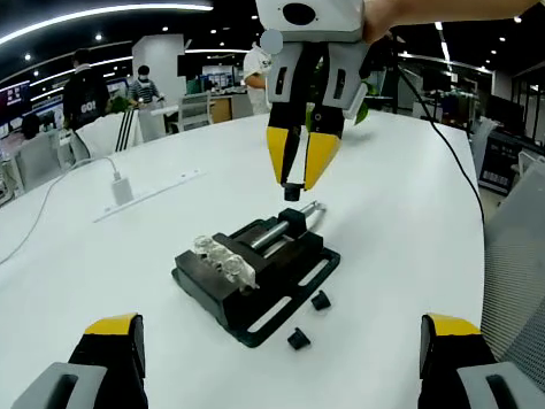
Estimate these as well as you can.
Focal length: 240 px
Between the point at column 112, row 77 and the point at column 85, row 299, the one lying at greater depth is the point at column 112, row 77.
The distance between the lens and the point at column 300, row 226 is 28.3 centimeters.
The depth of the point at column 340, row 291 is 23.3 centimeters.
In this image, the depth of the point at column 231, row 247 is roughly 23.7 centimeters.
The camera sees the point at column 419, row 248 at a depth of 28.2 centimeters.
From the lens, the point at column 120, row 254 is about 29.5 centimeters away.
